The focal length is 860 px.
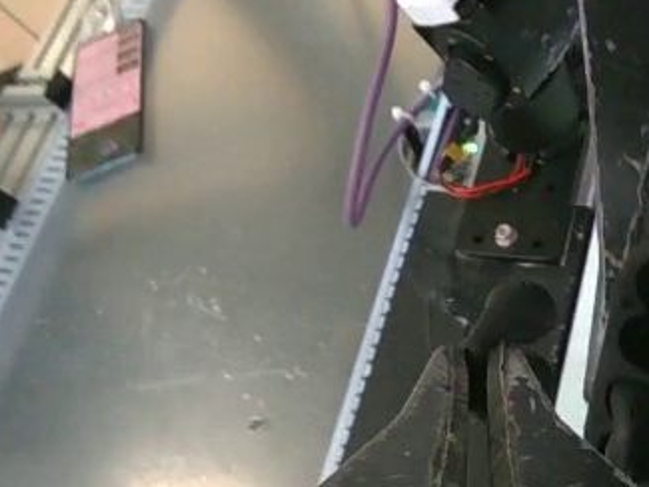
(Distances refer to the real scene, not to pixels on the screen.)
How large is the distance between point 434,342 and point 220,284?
0.180 m

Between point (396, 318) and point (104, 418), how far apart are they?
0.225 m

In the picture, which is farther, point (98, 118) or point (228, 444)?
point (98, 118)

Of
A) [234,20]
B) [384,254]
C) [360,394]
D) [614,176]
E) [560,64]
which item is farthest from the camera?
[234,20]

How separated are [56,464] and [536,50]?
43.1cm

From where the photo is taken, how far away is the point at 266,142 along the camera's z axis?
26.91 inches

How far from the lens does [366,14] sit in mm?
698

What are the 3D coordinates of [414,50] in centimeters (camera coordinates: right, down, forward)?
(7.0, -14.6, 65.4)

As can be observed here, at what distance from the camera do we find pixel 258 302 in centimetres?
61.2

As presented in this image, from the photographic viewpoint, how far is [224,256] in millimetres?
648

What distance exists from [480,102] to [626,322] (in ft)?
1.054

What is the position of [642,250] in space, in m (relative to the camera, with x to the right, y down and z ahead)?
(0.066, 0.001, 0.171)

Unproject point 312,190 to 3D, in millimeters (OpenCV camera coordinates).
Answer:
(-6, -38, 637)

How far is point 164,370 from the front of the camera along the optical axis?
24.54 inches

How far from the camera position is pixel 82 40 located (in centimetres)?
86.2

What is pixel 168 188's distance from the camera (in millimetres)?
711

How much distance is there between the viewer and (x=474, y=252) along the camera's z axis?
53.7 centimetres

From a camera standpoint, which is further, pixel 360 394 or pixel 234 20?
pixel 234 20

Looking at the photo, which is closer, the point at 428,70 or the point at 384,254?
the point at 384,254

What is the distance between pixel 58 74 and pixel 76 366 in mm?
289

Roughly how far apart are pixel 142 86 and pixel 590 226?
1.423 feet

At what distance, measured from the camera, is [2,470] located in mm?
653

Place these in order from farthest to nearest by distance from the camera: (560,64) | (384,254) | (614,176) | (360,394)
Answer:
1. (384,254)
2. (360,394)
3. (560,64)
4. (614,176)
